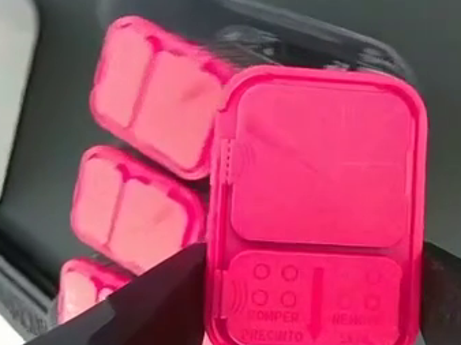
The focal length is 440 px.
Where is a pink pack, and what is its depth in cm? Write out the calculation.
Position in the image: (160, 77)
Endpoints: (134, 146), (188, 42)
Apparent size = sqrt((188 - 134)**2 + (146 - 42)**2) = 117 px
Actual size ~ 4.7 cm
Distance = focal length * actual size / apparent size = 440 * 4.7 / 117 = 17.7 cm
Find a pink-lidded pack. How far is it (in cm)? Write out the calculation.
Position in the image: (318, 171)
Endpoints: (210, 213), (421, 222)
Apparent size = sqrt((421 - 210)**2 + (222 - 213)**2) = 211 px
Actual size ~ 4.5 cm
Distance = focal length * actual size / apparent size = 440 * 4.5 / 211 = 9.4 cm
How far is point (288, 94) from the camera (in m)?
0.09
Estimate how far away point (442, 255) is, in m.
0.09
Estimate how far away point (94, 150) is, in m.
0.19
